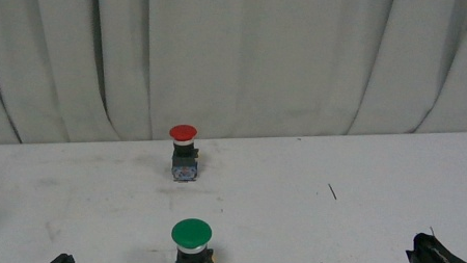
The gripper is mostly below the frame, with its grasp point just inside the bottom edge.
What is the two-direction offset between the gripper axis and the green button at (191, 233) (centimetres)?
Left by 1.1 cm; down by 17.8 cm.
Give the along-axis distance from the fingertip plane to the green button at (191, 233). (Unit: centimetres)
Approximately 22.3 cm.
